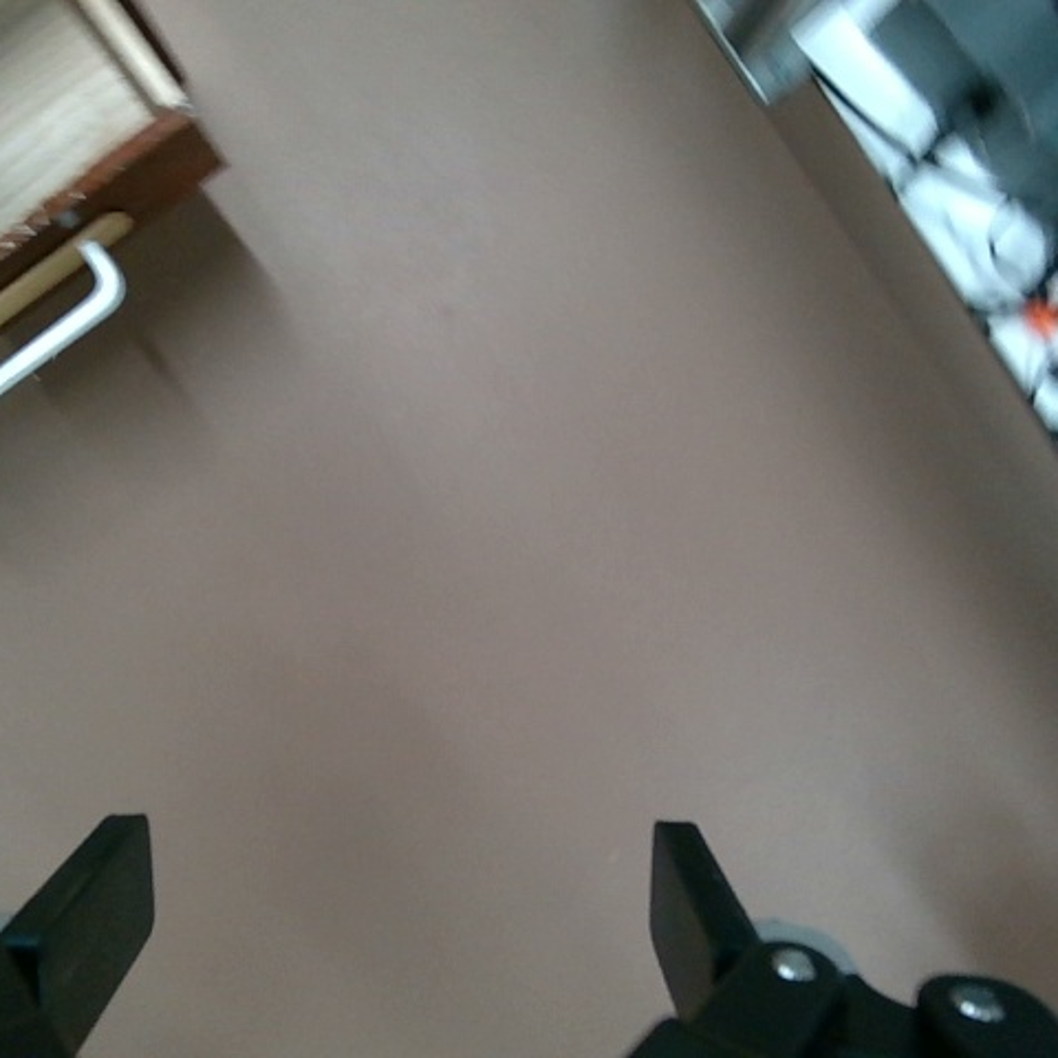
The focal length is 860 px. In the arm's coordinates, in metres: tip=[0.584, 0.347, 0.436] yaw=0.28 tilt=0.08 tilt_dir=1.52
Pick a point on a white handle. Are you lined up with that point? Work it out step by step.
White handle: at (111, 285)
Where the gripper would land: (429, 591)
Offset right in the image ~ -0.160 m
Offset up in the image ~ 0.179 m
Image right, in the arm's axes = (cos(yaw), sin(yaw)) = (cos(0.28), sin(0.28)) = (0.961, 0.276)
Image up, in the arm's axes = (-sin(yaw), cos(yaw)) = (-0.276, 0.961)
Move = offset right * image right + offset up * image up = -0.160 * (0.961, 0.276) + 0.179 * (-0.276, 0.961) = (-0.203, 0.128) m
Goal = tip + move = (0.584, 0.347) + (-0.203, 0.128) = (0.381, 0.475) m
Distance to move = sqrt((-0.203)**2 + 0.128**2) = 0.240 m
Lined up (within 0.02 m)? 0.240 >= 0.02, so no
